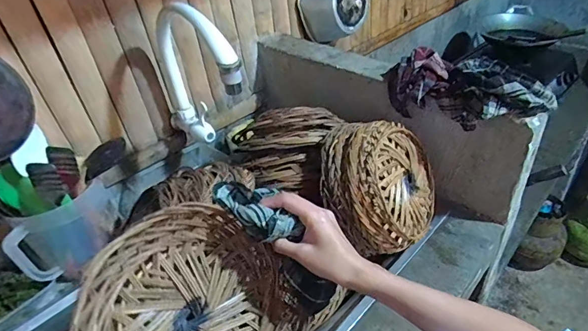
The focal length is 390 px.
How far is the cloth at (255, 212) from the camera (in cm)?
41.2
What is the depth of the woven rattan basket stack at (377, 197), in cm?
63.6
